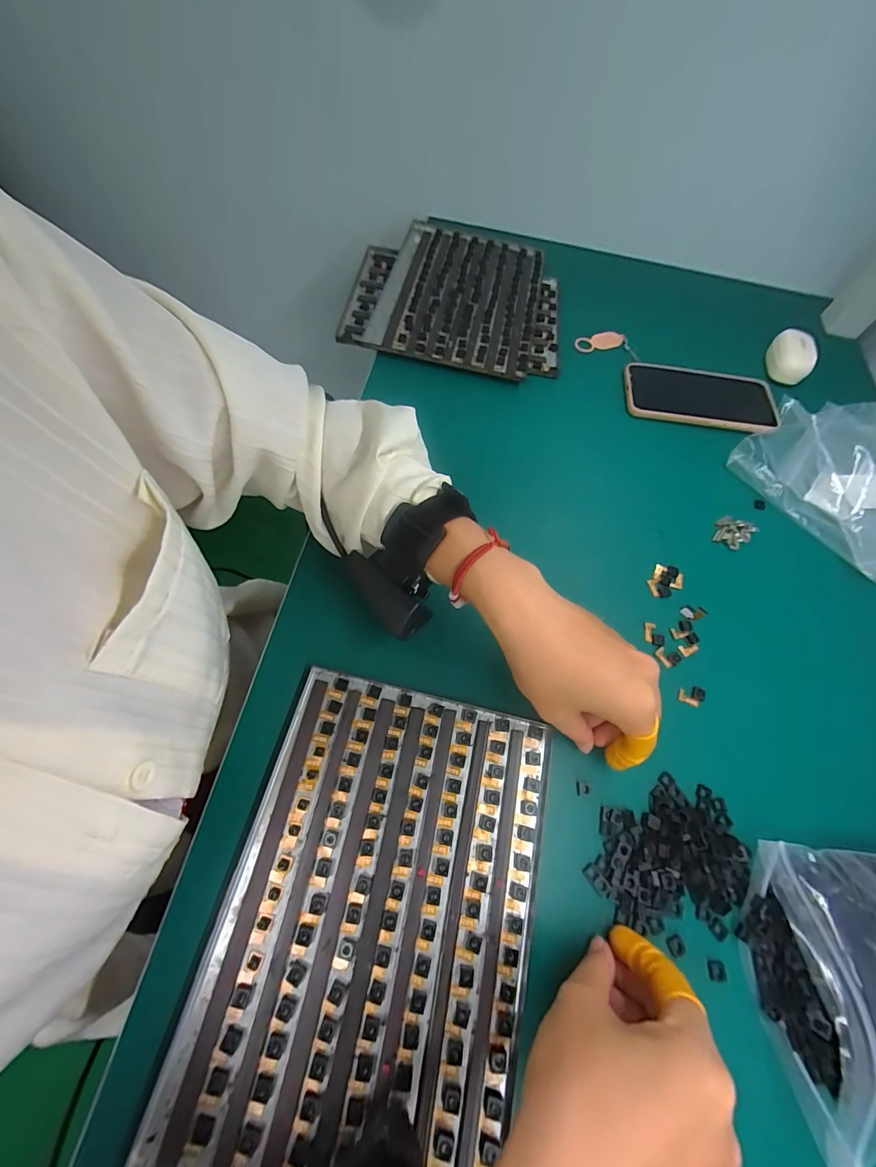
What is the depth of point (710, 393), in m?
0.431
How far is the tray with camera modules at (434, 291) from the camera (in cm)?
48.1
